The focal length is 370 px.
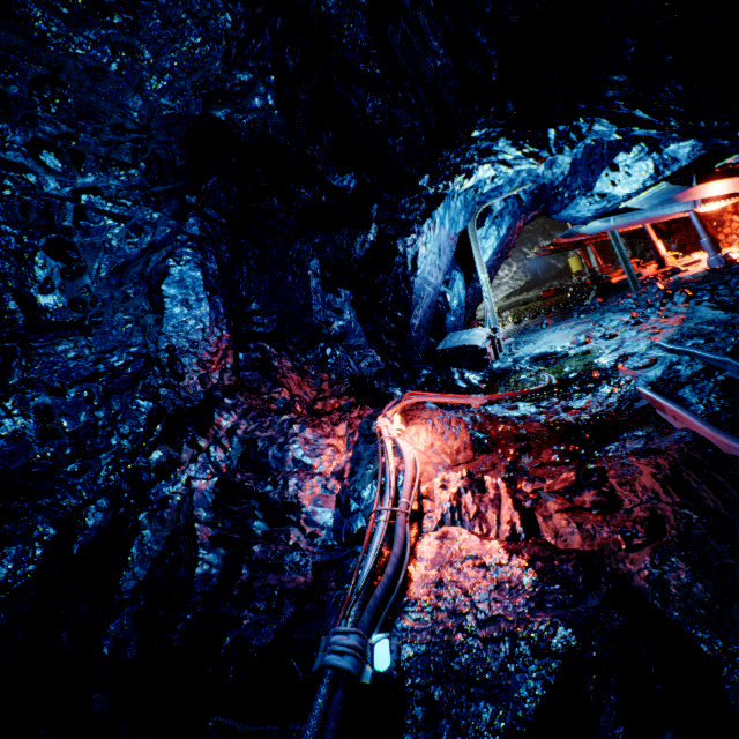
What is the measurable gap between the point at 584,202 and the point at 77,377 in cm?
957

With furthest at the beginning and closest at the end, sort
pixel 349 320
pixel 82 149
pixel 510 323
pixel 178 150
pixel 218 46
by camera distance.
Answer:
pixel 510 323, pixel 349 320, pixel 178 150, pixel 218 46, pixel 82 149

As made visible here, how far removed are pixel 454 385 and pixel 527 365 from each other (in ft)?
5.38

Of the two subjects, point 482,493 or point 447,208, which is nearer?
point 482,493

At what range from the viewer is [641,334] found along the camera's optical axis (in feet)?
21.6

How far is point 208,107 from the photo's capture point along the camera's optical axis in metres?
3.62

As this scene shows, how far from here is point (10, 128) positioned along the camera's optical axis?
6.67 ft

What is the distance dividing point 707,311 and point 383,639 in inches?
299

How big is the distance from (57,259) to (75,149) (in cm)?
72

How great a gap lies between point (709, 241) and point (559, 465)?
28.5 ft

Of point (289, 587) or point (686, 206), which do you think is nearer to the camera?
point (289, 587)

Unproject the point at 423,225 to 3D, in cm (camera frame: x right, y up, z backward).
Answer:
(110, 295, -757)

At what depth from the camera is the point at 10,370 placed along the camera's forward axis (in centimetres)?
246

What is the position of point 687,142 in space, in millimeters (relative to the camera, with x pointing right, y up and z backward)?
(4056, 2893, -4711)

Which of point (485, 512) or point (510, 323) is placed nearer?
point (485, 512)

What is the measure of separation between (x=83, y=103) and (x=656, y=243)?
1353 centimetres

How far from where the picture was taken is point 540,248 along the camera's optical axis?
53.1 ft

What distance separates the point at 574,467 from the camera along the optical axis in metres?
3.43

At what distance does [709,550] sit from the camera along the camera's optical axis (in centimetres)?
203

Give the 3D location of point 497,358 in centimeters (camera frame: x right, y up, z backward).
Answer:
(299, 26, -867)

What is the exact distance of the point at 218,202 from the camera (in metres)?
4.15

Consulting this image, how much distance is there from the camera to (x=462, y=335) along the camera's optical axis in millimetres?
9383

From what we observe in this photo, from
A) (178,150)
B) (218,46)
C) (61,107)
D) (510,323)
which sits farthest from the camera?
(510,323)
